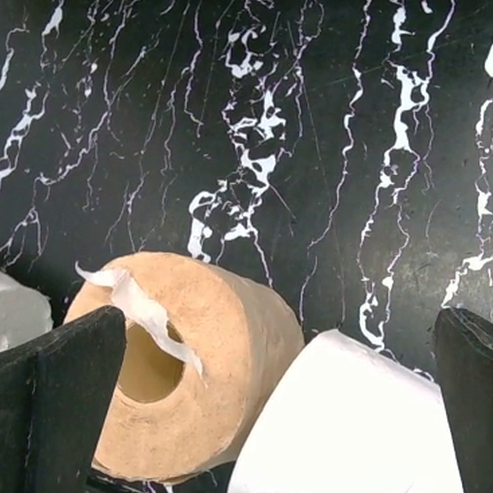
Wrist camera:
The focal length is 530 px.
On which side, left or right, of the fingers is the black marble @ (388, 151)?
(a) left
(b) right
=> b
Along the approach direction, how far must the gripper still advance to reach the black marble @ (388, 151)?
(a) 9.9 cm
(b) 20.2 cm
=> b
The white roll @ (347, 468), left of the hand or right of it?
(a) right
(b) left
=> a
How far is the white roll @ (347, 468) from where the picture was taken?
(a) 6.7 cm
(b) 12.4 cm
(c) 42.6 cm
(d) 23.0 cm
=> d
